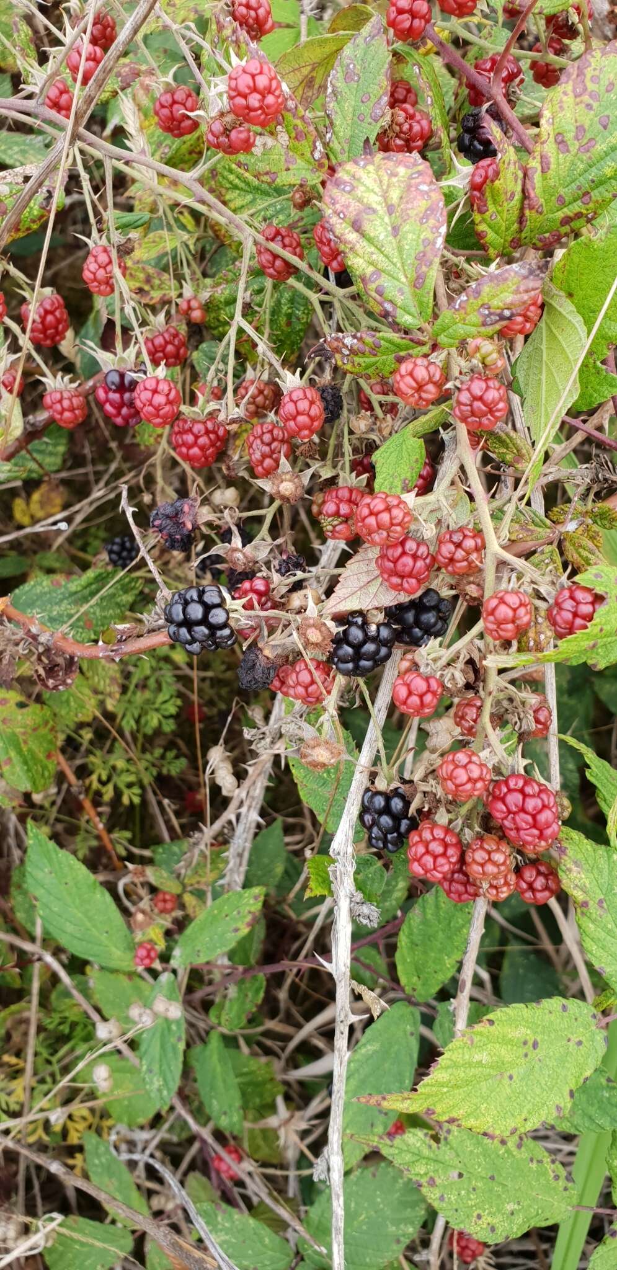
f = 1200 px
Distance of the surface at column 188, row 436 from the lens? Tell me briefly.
The camera is 0.325 m from the surface at column 188, row 436.

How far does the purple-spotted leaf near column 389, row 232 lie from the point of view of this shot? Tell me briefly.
Looks like 0.267 m.

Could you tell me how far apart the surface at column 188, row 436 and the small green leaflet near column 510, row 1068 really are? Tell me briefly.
Around 0.181 m.

